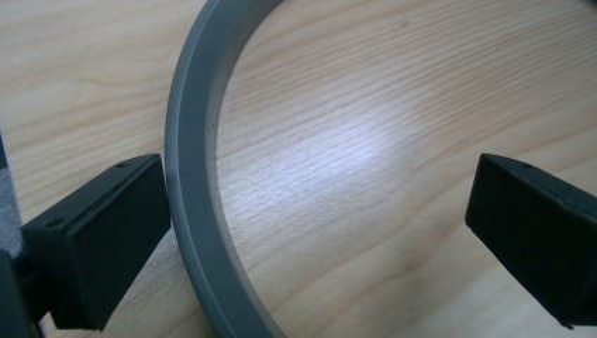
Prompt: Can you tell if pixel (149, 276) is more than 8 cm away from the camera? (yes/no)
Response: yes

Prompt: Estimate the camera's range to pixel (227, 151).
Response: From the lens, pixel (227, 151) is about 12.4 cm away.

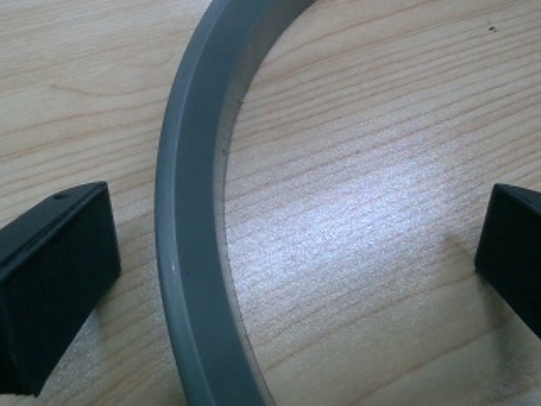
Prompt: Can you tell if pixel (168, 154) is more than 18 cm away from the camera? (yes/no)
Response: no

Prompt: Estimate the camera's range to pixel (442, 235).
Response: From the lens, pixel (442, 235) is about 9.9 cm away.

